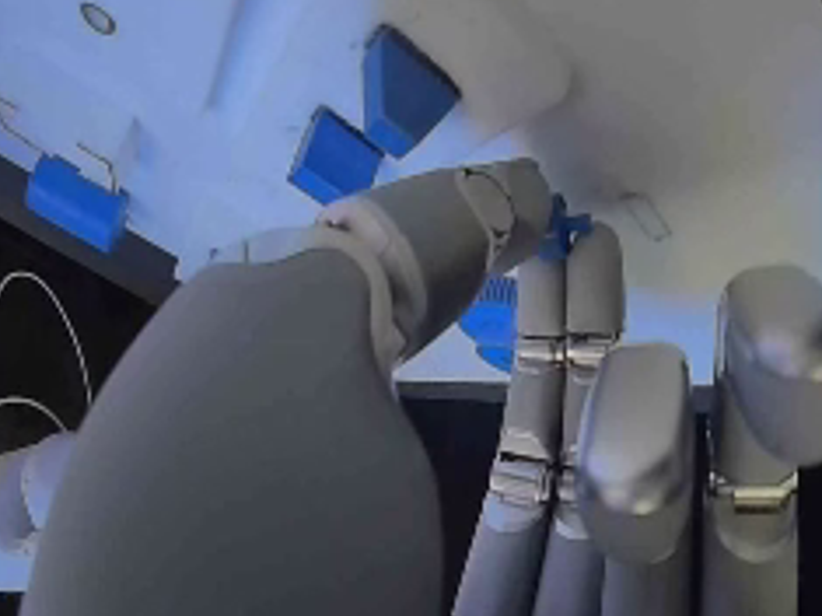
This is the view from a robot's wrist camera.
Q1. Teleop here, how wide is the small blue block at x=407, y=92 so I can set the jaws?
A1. approximately 1.8 cm

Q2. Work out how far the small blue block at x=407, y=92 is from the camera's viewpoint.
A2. approximately 9.5 cm

